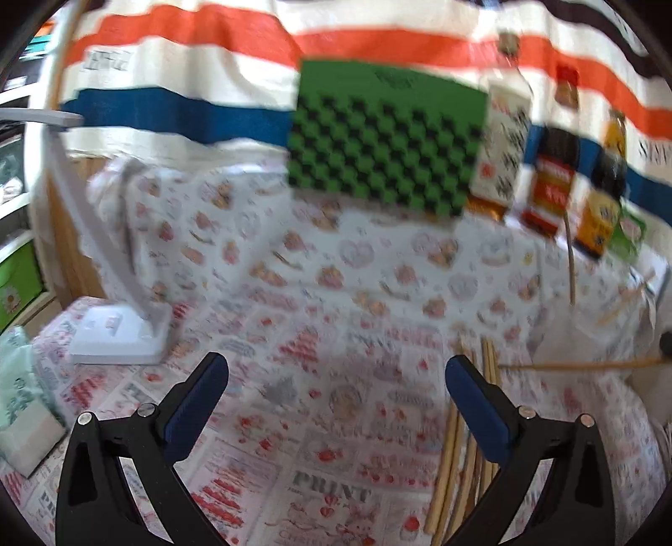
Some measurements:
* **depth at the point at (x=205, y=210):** 289 millimeters.
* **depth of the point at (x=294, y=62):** 219 millimeters.
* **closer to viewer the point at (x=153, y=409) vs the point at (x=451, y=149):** The point at (x=153, y=409).
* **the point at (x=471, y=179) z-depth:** 198 millimeters.
